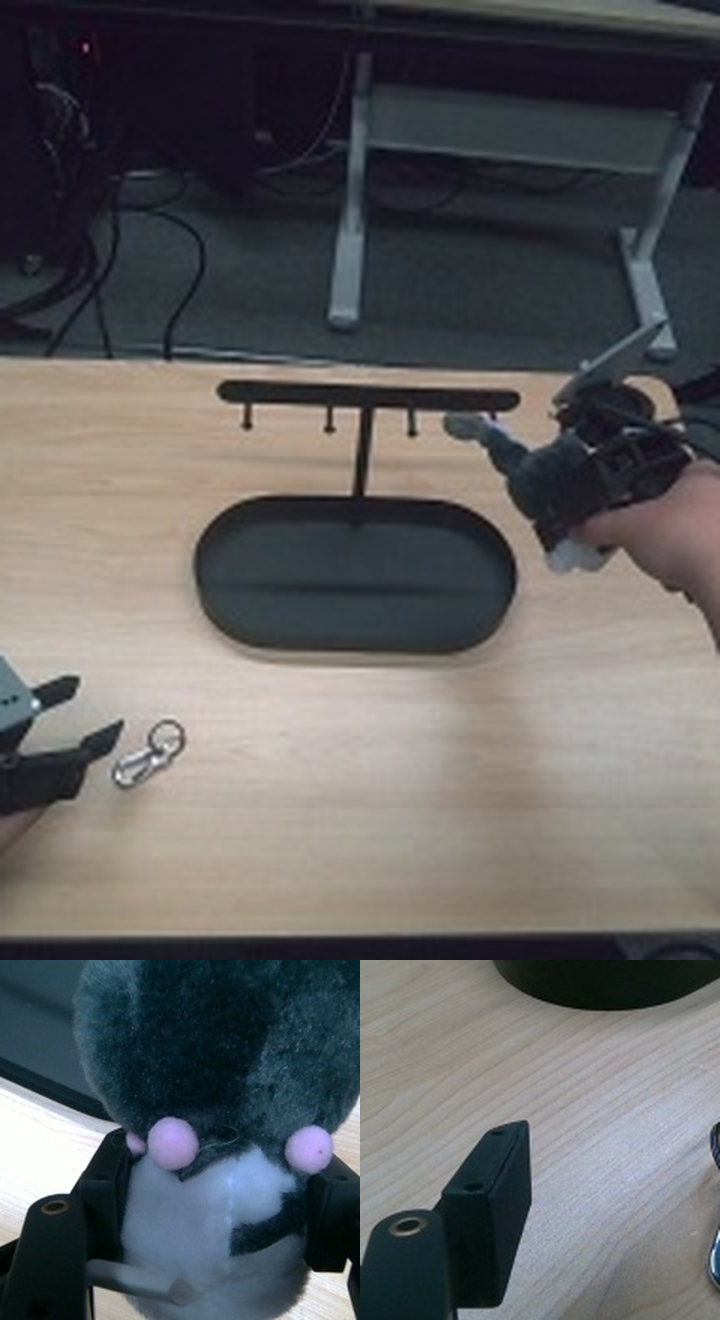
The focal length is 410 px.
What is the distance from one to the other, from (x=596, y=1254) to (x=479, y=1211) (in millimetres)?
79

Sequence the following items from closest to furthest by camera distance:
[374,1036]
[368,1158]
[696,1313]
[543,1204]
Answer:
[696,1313] → [543,1204] → [368,1158] → [374,1036]

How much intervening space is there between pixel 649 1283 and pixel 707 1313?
2.0 centimetres

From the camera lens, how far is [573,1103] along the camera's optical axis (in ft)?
0.599

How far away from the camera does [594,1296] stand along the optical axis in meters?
0.133

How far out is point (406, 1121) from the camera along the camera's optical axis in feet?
0.612

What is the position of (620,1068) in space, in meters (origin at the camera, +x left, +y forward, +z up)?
(-0.039, 0.192, 0.034)

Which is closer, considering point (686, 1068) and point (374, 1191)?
point (374, 1191)

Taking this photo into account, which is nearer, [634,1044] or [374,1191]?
[374,1191]

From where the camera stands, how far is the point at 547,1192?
0.518 ft

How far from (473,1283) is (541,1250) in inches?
2.73

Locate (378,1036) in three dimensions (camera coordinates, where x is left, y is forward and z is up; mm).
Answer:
(83, 222, 54)

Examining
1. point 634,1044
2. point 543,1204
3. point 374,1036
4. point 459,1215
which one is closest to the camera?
point 459,1215

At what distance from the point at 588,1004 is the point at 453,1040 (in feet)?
0.241

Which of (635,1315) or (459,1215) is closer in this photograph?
(459,1215)

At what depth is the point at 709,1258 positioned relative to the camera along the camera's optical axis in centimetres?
13.2

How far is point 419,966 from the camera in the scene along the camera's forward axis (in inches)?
10.18

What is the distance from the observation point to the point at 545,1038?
0.689 ft

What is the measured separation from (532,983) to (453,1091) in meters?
0.078

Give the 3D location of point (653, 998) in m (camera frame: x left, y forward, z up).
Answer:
(-0.061, 0.213, 0.076)

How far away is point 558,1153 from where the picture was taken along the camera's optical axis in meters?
0.168

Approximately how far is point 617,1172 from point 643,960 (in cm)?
11.1

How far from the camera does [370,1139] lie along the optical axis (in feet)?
0.598
